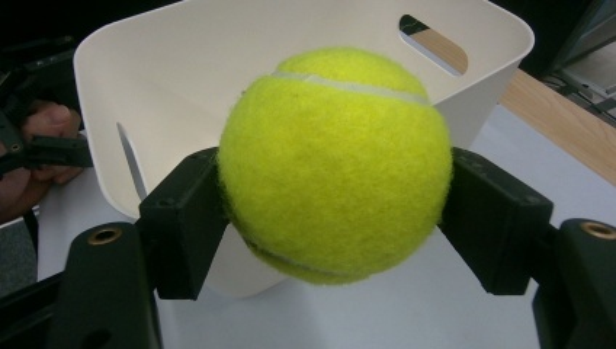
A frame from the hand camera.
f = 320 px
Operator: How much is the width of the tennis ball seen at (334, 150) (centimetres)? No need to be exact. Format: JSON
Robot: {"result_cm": 6}
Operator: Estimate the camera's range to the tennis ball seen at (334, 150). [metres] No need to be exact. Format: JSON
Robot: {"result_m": 0.07}
